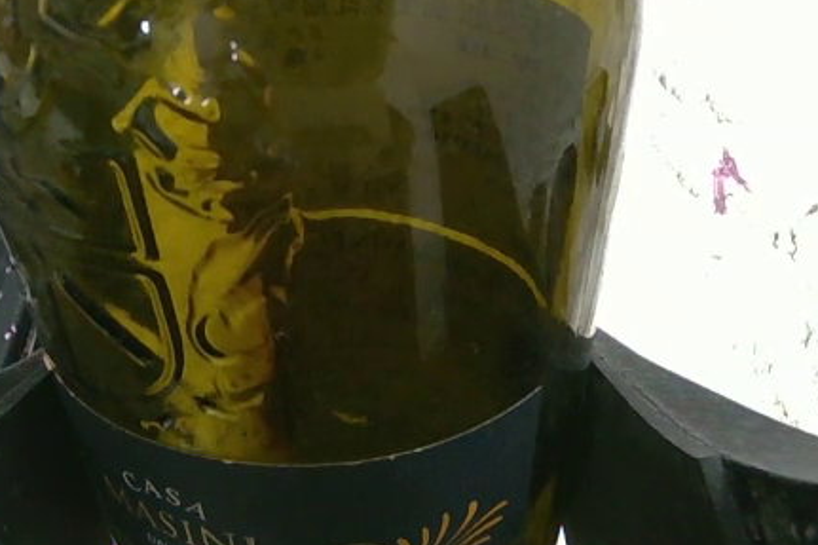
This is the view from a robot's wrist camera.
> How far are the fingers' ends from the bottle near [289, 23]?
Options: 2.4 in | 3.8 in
3.8 in
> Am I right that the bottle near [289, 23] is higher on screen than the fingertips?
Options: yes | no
yes
